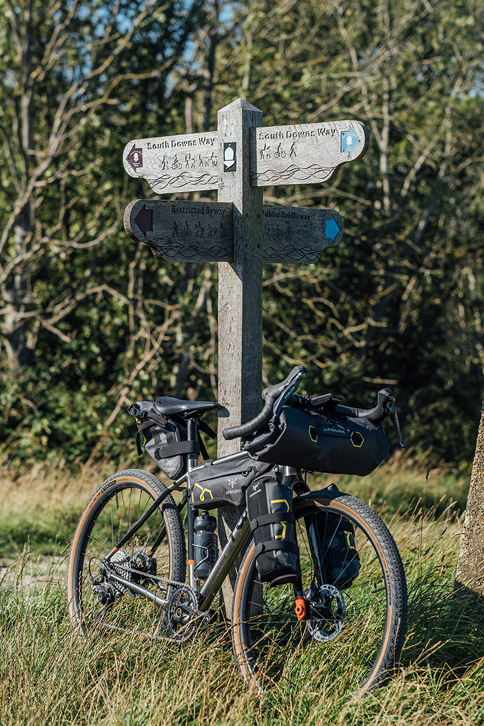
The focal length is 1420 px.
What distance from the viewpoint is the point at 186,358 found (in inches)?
695

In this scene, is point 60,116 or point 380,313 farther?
point 380,313

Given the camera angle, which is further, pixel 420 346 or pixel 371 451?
pixel 420 346

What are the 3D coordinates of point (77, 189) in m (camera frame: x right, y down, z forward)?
(-2.32, -2.44, 19.92)

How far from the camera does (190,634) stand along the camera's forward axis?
5613 millimetres

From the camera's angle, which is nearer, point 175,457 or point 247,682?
point 247,682

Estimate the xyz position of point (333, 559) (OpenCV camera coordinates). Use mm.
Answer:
(325, 700, 5055)

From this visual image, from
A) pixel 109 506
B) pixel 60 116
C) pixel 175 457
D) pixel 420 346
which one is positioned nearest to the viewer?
pixel 175 457

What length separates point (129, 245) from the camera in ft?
61.6

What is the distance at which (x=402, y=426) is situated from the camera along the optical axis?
25.2 m

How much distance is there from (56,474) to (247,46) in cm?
632

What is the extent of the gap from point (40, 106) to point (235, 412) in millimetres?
13802

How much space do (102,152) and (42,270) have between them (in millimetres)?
2574

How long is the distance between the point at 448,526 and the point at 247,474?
391 cm

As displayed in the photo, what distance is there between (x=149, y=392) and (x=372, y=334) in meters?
6.21

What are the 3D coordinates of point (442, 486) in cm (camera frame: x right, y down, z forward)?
(257, 159, 1817)

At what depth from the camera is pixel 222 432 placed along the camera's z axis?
5980 millimetres

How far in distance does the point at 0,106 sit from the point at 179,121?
2.64 meters

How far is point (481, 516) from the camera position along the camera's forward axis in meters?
6.43

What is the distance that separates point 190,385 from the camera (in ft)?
64.6

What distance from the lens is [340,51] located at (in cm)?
2333

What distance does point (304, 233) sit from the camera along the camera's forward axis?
6566 mm

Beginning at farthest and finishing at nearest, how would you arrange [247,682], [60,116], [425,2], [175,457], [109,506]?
1. [425,2]
2. [60,116]
3. [109,506]
4. [175,457]
5. [247,682]
